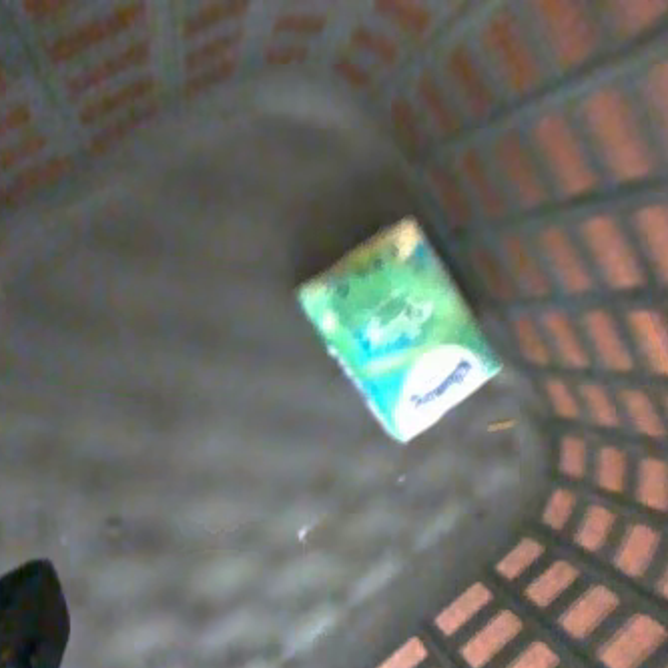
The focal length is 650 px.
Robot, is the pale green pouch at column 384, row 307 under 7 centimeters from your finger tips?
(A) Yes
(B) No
(B)
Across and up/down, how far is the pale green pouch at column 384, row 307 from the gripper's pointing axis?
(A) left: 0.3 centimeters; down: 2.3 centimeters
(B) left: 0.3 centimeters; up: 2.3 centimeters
(A)
